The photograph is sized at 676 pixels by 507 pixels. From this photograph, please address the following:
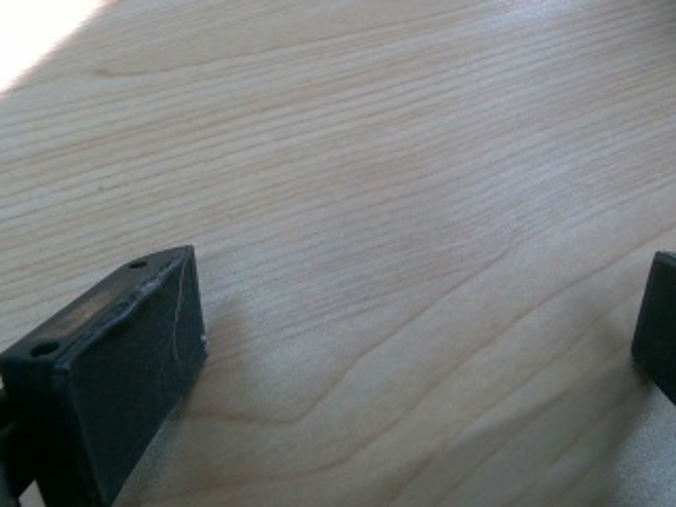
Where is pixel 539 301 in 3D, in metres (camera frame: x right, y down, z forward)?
(0.044, 0.010, 0.096)

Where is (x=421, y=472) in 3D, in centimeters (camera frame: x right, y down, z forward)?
(1.6, 4.1, 8.4)

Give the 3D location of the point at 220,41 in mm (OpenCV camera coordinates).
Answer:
(-34, -62, 136)

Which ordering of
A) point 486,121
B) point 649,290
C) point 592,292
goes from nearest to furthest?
point 649,290
point 592,292
point 486,121

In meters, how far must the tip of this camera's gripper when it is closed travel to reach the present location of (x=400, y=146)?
0.034

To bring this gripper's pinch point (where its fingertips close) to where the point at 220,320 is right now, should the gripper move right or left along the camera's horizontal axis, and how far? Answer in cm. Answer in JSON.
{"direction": "left", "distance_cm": 4.5}

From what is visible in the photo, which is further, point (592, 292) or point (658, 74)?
point (658, 74)

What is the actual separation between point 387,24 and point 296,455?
0.119 m

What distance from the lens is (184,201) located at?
0.113 meters

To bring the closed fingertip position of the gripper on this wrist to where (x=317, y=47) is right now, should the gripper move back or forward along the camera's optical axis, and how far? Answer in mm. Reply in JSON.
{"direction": "forward", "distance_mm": 22}

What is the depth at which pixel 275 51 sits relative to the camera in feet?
0.438

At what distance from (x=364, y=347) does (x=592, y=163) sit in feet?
0.242

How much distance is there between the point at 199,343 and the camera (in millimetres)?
93

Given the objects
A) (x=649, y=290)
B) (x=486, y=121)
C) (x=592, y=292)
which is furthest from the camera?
(x=486, y=121)

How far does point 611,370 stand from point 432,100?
0.079m

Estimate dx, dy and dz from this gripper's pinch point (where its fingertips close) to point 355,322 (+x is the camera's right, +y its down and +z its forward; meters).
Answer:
(-0.016, 0.008, -0.014)

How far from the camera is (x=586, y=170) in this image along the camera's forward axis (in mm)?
109

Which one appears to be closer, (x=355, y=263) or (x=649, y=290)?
(x=649, y=290)

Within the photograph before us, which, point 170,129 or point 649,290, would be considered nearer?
point 649,290

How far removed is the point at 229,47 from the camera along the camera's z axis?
13.5 cm

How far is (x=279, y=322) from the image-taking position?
99 mm

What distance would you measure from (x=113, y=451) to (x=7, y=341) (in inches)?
2.22

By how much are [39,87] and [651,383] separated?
0.556 feet

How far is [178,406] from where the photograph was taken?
0.304 ft

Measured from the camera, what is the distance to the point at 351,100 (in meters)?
0.124

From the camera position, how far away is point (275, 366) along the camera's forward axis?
0.095 metres

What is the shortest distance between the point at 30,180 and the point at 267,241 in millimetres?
63
